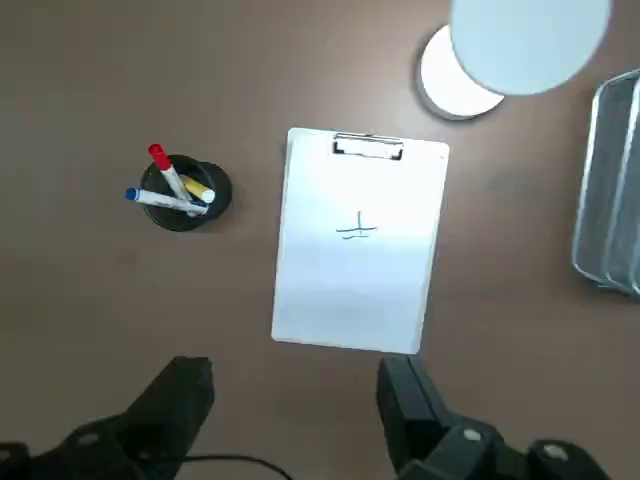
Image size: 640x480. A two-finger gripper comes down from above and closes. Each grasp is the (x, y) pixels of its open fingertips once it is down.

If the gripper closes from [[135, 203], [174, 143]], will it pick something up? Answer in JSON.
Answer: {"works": true}

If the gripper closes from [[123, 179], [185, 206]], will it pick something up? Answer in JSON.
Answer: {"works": true}

